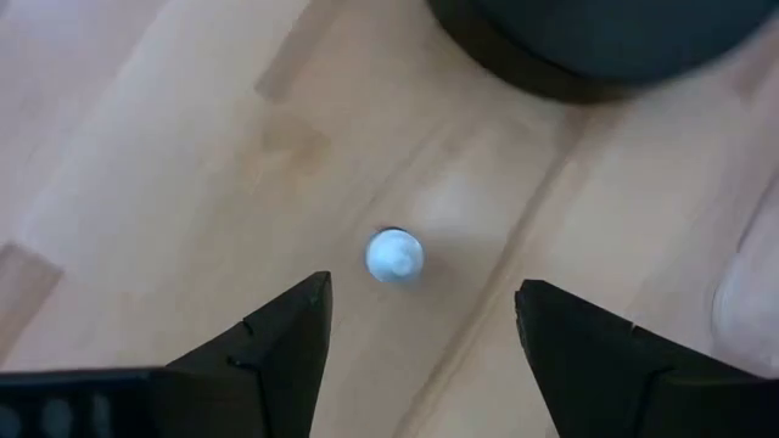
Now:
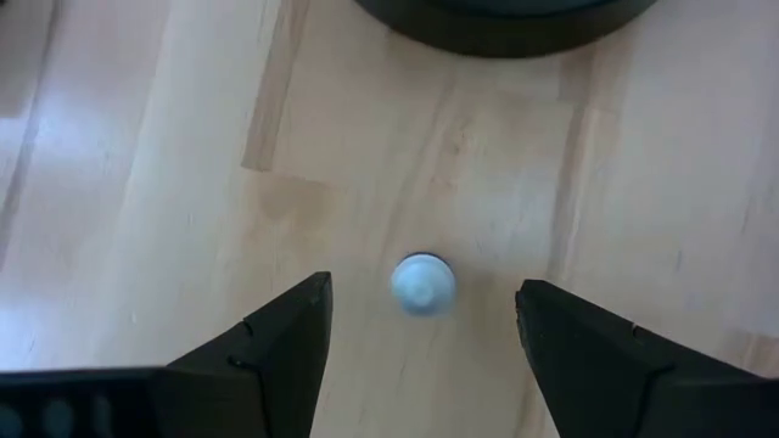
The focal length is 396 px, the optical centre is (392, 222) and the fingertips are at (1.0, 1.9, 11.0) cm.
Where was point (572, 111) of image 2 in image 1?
[556, 153]
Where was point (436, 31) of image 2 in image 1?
[478, 44]
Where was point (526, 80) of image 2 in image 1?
[532, 115]
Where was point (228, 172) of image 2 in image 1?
[239, 90]
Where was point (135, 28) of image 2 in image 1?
out of view
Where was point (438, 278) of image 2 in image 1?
[415, 254]
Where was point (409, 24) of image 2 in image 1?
[455, 26]
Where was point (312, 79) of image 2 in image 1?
[346, 40]
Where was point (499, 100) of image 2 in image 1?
[504, 122]
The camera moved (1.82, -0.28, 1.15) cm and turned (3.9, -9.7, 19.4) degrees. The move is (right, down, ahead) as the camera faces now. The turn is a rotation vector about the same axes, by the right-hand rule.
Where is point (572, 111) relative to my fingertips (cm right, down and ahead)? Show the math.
In image 1: (556, 153)
Lens distortion: small
With the camera's turn undone = (556, 153) rotated by (-3.9, 9.7, -19.4) degrees = (605, 110)
Parallax in x = 605 - 572 = 33 px
Pixels from centre = 605 - 392 = 213 px
Depth = (focal length * move right - pixels from centre * move ahead) / parallax = (396 * 1.82 - 213 * 1.15) / 33 = (720.72 - 244.95) / 33 = 475.77 / 33 = 14.4 cm
Right of the camera = (x - centre x) * depth / focal length = (572 - 392) * 14.4 / 396 = 6.5 cm
Down from the camera = (y - centre y) * depth / focal length = (111 - 222) * 14.4 / 396 = -4.0 cm
From the fingertips = (right, down, depth) - fingertips = (6.5, -4.0, 14.4) - (1.0, 1.9, 11.0) = (5.5, -5.9, 3.4) cm
Between the fingers? no
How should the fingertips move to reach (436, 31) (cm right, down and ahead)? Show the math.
In image 1: (478, 44)
Lens distortion: small
With the camera's turn undone = (478, 44) rotated by (-3.9, 9.7, -19.4) degrees = (485, 39)
Parallax in x = 485 - 436 = 49 px
Pixels from centre = 485 - 392 = 93 px
Depth = (focal length * move right - pixels from centre * move ahead) / parallax = (396 * 1.82 - 93 * 1.15) / 49 = (720.72 - 106.95) / 49 = 613.77 / 49 = 12.5 cm
Right of the camera = (x - centre x) * depth / focal length = (436 - 392) * 12.5 / 396 = 1.4 cm
Down from the camera = (y - centre y) * depth / focal length = (31 - 222) * 12.5 / 396 = -6.0 cm
From the fingertips = (right, down, depth) - fingertips = (1.4, -6.0, 12.5) - (1.0, 1.9, 11.0) = (0.4, -7.9, 1.5) cm
Between the fingers? no
